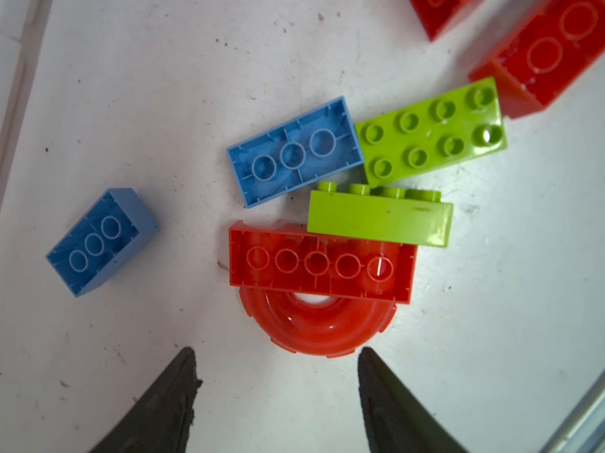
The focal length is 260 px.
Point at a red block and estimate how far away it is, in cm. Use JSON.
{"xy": [288, 259], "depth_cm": 14.2}
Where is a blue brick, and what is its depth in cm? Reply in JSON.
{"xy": [301, 151], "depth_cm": 13.3}
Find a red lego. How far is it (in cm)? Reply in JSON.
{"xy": [443, 7], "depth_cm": 12.3}
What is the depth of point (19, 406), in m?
0.213
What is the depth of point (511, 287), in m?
0.144
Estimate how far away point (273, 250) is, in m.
0.143
